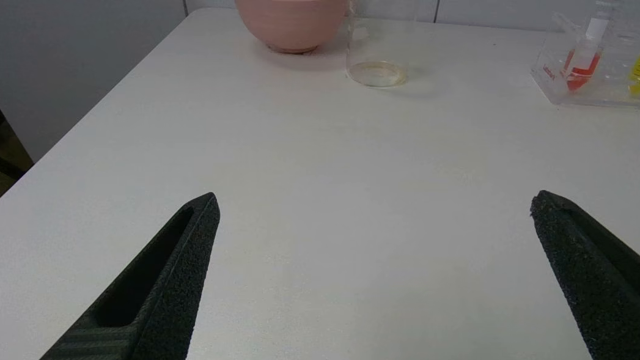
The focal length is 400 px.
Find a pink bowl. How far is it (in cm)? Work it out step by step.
Pixel: (294, 25)
Opposite edges: (246, 26), (339, 26)
Size in pixels = 339 − 246 = 93 px
True size ≈ 11.3 cm
Depth = focal length × true size ÷ size in pixels = 400 × 11.3 ÷ 93 = 48.6 cm
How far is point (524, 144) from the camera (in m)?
0.384
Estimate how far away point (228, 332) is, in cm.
22.5
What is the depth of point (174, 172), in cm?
32.8
